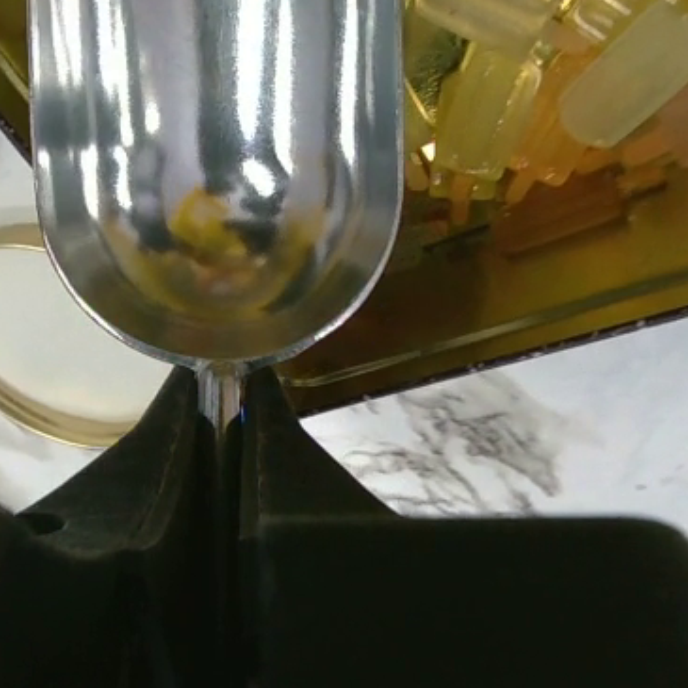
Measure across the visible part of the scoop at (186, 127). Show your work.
Physical span ≈ 5.8 cm
Edges: (32, 130), (397, 124)
Apparent span = √((397 − 32)² + (130 − 124)²) = 365 px
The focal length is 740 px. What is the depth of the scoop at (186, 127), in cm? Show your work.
Distance from the camera = focal length × physical span ÷ apparent span = 740 × 5.8 ÷ 365 = 11.8 cm
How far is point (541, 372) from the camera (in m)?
0.203
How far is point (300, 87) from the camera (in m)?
0.119
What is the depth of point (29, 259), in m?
0.222
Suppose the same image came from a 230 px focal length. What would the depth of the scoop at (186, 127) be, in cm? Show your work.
Distance from the camera = focal length × physical span ÷ apparent span = 230 × 5.8 ÷ 365 = 3.7 cm
